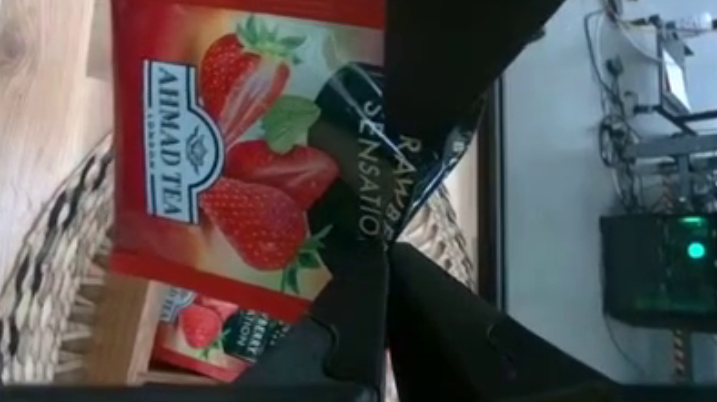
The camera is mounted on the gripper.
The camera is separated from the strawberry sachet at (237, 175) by 0.1 m.
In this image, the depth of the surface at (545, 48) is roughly 2.5 m.
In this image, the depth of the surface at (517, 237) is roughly 2.2 m.
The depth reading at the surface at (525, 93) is 2.3 m.
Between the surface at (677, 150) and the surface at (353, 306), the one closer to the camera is the surface at (353, 306).
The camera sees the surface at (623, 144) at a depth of 2.9 m.
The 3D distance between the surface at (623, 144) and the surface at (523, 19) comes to 3.1 m.
